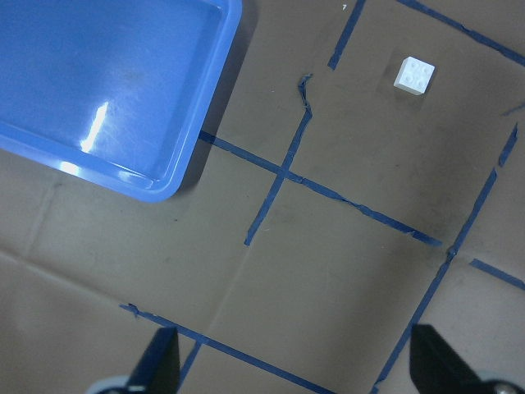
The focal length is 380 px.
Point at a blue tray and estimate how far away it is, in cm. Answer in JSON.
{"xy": [108, 81], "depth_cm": 44.9}
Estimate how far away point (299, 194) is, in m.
0.469
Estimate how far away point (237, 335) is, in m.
0.493
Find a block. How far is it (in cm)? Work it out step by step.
Position in the image: (414, 75)
Edge pixels: (399, 70), (428, 81)
Span in the image = sqrt((428 - 399)**2 + (81 - 70)**2) = 31 px
Real span ~ 3.5 cm
Distance from the camera = focal length * real span / span in the image = 380 * 3.5 / 31 = 42.9 cm
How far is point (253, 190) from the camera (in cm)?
46.8
